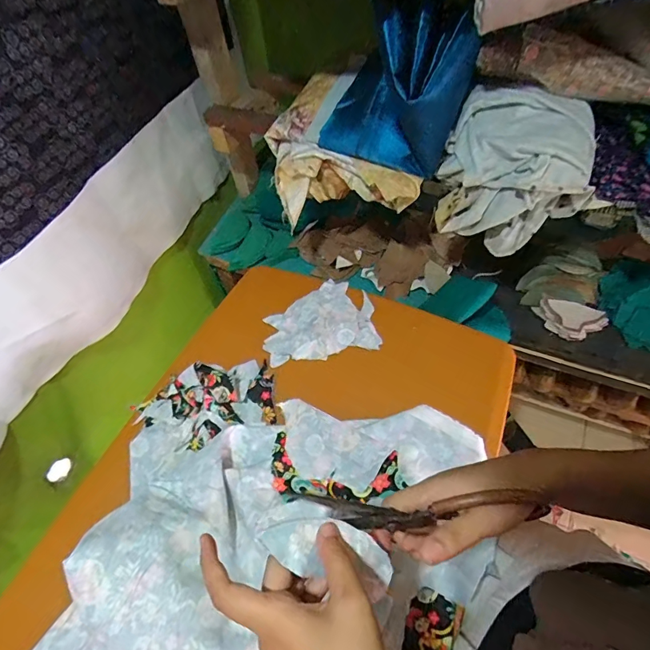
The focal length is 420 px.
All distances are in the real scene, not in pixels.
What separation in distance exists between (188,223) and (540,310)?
0.749 metres

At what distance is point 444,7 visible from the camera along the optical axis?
0.475m

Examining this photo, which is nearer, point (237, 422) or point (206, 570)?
point (206, 570)

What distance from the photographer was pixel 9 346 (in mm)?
647

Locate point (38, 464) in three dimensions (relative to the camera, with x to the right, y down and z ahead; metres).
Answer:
(-0.544, 0.264, 0.799)

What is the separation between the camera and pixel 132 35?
672 mm

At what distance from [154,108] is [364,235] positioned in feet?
1.504

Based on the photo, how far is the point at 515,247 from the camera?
61.5 cm

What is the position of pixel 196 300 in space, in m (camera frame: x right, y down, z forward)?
(-0.326, -0.063, 1.070)

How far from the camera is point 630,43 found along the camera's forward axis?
489mm

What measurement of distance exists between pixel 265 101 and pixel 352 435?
2.376 feet

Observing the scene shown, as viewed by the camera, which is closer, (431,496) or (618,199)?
(431,496)

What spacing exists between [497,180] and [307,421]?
1.334 ft

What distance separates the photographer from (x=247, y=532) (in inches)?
19.35

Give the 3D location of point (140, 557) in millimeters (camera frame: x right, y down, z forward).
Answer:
(-186, 233, 423)

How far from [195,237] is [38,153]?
0.422 meters

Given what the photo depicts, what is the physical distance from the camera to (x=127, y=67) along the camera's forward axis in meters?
0.688

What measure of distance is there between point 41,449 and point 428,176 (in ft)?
2.762

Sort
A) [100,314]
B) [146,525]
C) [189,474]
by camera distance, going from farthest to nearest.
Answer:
[100,314] > [189,474] > [146,525]

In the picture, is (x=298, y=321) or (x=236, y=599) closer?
(x=236, y=599)

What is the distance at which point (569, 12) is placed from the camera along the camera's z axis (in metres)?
0.438

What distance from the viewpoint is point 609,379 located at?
0.720 m

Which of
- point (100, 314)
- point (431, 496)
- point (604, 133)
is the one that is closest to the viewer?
point (431, 496)
